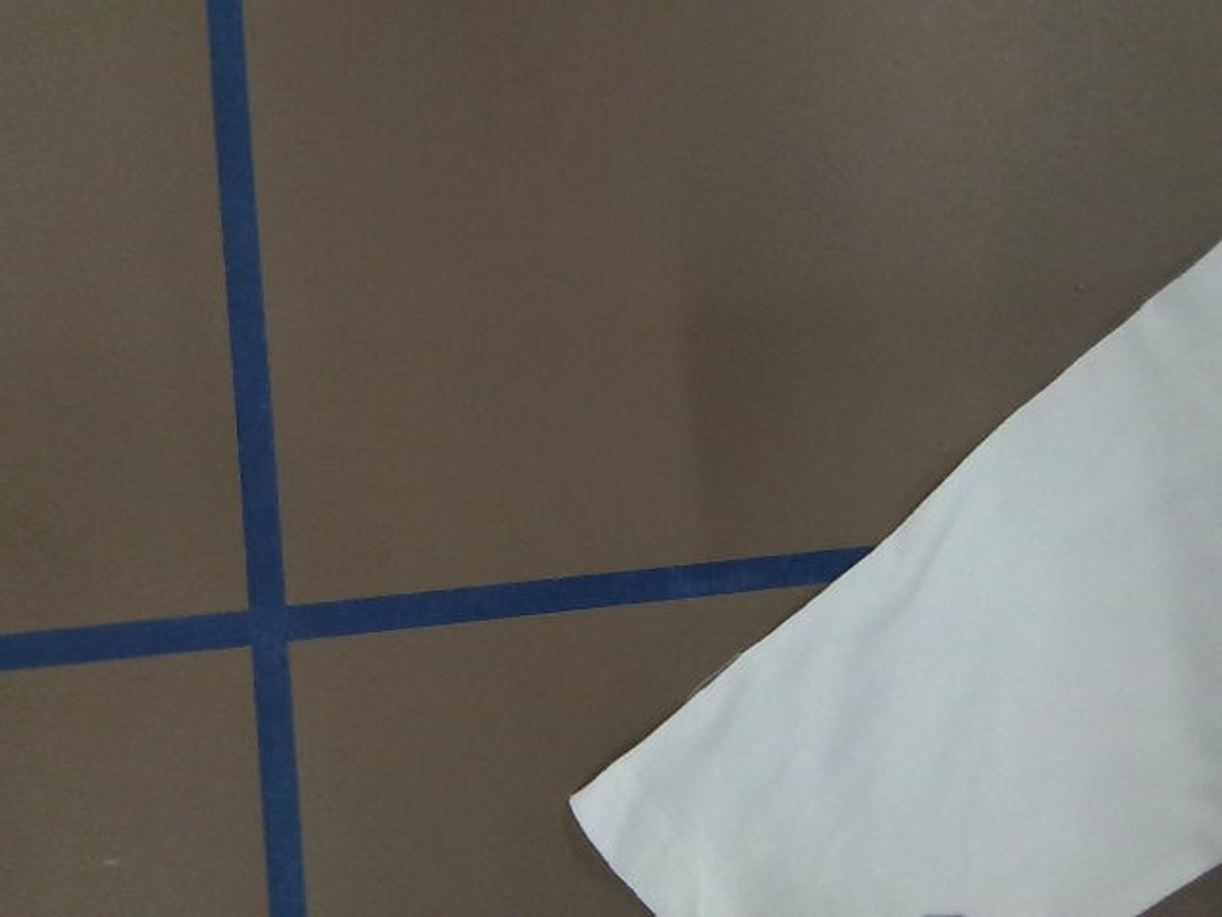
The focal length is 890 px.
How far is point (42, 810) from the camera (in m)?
0.238
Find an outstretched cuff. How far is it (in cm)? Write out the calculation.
Location: (953, 763)
Edge pixels: (895, 531), (1195, 878)
Apparent size = sqrt((1195 - 895)^2 + (878 - 531)^2) = 459 px
Physical size: about 14.7 cm
Distance = focal length * physical size / apparent size = 890 * 14.7 / 459 = 28.5 cm
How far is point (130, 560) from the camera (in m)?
0.244
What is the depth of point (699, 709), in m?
0.261
